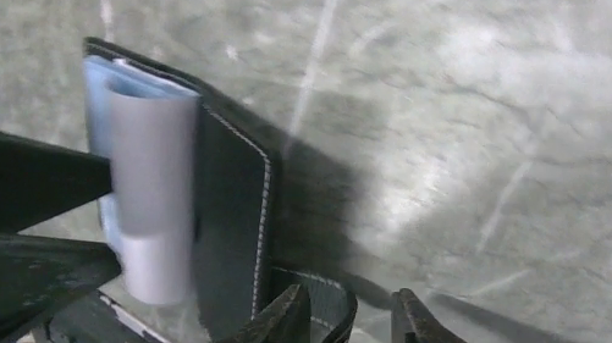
### Gripper aimed at the card holder at (236, 276), within 20 mm? (Y/N)
N

### The card holder at (236, 276) — depth? (Unit: mm) No need to be exact. Digits only.
172

